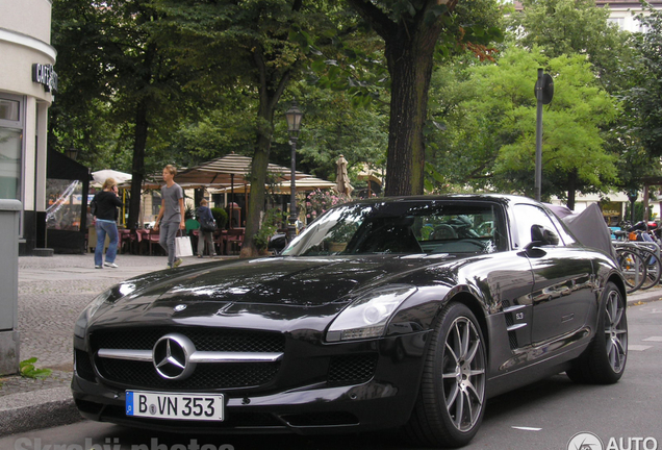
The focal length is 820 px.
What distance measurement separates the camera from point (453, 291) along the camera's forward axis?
4152mm

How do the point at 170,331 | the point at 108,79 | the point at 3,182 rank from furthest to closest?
the point at 108,79
the point at 3,182
the point at 170,331

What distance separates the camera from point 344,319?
370cm

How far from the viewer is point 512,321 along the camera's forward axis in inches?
186

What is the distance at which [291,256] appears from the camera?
5340 millimetres

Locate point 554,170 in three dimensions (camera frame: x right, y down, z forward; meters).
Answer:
(11.87, -2.91, 43.78)

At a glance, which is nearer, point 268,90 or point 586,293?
point 586,293

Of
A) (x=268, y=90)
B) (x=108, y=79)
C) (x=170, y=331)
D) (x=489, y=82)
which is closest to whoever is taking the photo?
(x=170, y=331)

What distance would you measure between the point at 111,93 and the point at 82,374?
2534 centimetres

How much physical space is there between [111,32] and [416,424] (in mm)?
25364

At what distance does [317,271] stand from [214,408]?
1099 mm

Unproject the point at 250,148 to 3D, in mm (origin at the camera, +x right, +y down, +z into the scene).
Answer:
(-3044, -2887, 31062)

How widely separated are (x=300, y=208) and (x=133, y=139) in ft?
27.0

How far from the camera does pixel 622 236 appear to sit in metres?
19.9

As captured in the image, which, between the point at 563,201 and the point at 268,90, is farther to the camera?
the point at 563,201

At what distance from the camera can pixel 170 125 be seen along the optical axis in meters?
29.7

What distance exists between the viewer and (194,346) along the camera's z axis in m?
3.78

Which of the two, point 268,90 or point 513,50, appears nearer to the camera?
point 268,90

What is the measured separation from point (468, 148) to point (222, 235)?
87.7 ft

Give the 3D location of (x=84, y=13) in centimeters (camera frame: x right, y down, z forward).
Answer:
(-846, -728, 2828)

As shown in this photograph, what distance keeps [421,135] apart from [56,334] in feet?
14.1

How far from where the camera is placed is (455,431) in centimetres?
398

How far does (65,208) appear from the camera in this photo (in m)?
24.0
